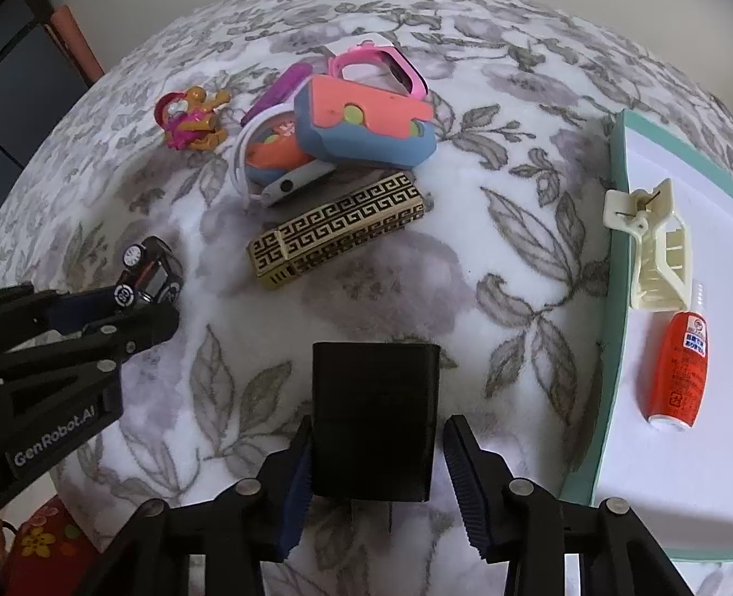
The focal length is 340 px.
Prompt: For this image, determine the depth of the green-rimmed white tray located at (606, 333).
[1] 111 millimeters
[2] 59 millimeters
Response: 1

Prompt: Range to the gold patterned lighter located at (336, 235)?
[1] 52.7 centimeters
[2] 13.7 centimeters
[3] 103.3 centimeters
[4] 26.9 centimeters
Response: 2

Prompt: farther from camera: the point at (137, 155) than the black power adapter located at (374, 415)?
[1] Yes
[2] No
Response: 1

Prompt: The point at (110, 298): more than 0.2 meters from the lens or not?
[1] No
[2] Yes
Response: 1

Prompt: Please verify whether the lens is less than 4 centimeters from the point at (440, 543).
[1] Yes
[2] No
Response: 2

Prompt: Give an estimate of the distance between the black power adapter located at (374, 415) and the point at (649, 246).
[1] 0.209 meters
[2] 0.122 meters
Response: 2

